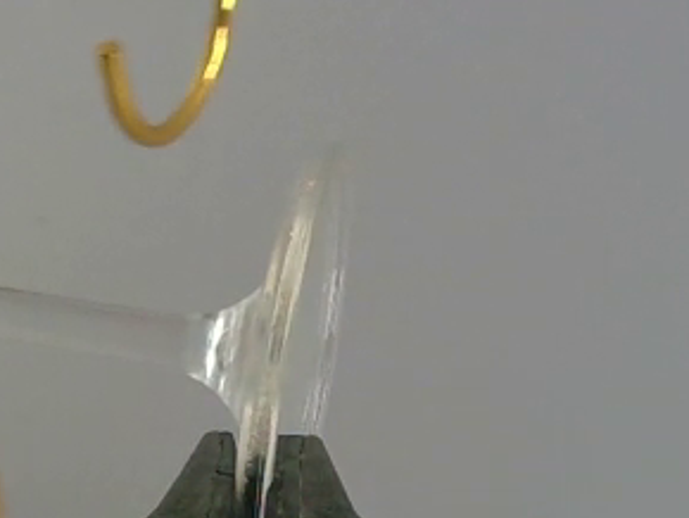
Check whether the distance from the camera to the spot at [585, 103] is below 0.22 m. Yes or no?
No.
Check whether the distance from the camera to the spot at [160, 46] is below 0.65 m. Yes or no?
Yes.
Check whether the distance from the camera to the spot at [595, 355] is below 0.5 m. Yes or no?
Yes.
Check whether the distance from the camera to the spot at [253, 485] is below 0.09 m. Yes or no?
No.
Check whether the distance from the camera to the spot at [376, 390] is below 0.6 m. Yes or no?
Yes.
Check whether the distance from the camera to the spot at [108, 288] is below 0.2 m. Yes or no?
No.
